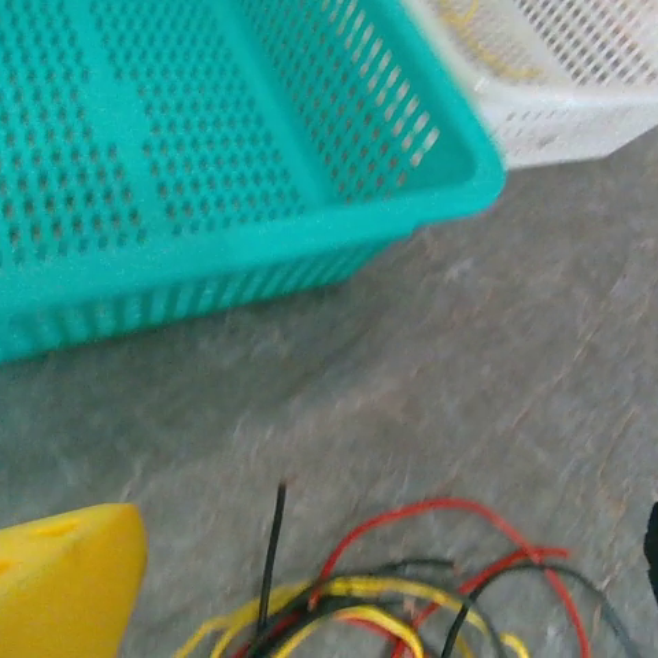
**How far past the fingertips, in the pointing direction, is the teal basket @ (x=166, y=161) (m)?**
0.242 meters more.

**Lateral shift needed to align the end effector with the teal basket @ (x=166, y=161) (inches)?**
Roughly 5.0 inches to the left.

